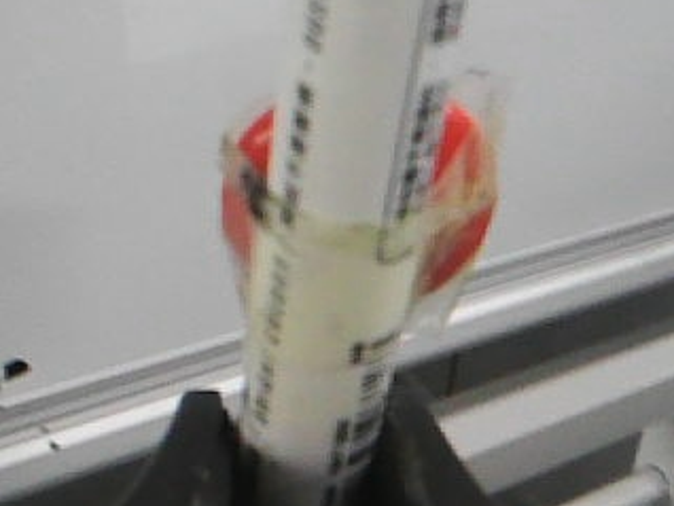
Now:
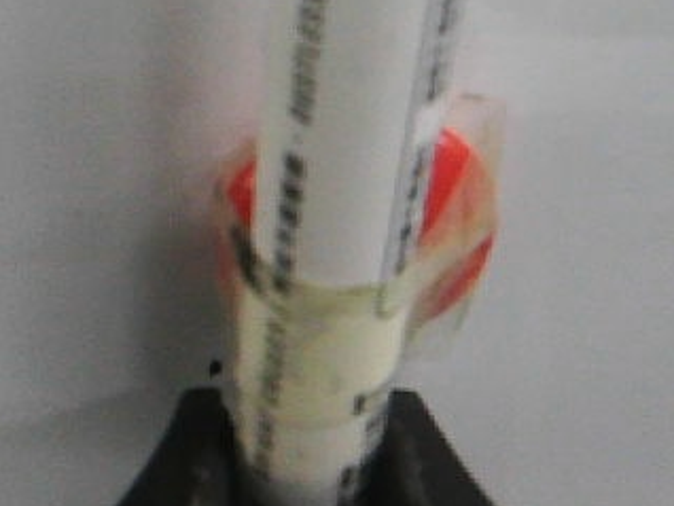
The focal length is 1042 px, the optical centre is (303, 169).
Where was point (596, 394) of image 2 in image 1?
[192, 102]
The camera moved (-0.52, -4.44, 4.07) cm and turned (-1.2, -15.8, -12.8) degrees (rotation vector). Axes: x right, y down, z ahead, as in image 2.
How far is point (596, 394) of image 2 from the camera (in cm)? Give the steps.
Match in image 1: (192, 102)
Lens distortion: small
Corrected for the turn = (192, 102) rotated by (1.2, 15.8, 12.8) degrees = (500, 88)
Parallax in y = 88 - 394 = -306 px
Pixels from centre = 88 - 169 = -81 px
Depth = (focal length × move down - pixels from centre × move ahead) / parallax = (1042 × (-4.44) - (-81) × 4.07) / (-306) = (-4626.48 - (-329.67)) / (-306) = -4296.81 / (-306) = 14.0 cm
